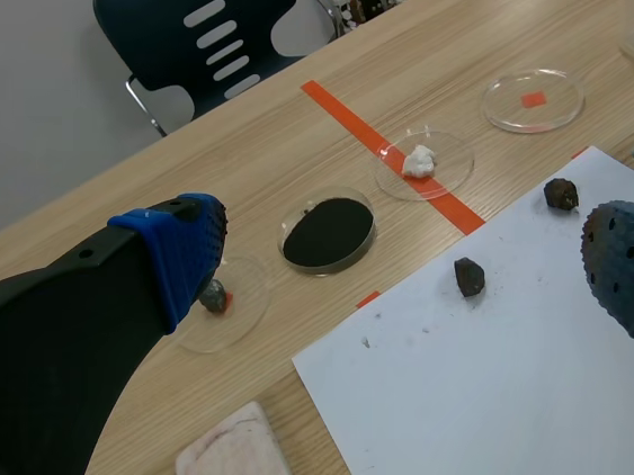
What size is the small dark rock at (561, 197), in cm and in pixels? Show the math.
Real size ~ 2.2 cm
Edge pixels: (561, 179), (561, 208)
Size in pixels = 208 - 179 = 29 px
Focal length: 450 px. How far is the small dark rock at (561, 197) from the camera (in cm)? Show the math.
Distance from the camera = focal length * real size / size in pixels = 450 * 2.2 / 29 = 34.1 cm
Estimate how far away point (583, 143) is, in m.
0.380
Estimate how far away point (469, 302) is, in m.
0.314
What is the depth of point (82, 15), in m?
0.958
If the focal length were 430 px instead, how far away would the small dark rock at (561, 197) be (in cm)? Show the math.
Distance from the camera = focal length * real size / size in pixels = 430 * 2.2 / 29 = 32.6 cm
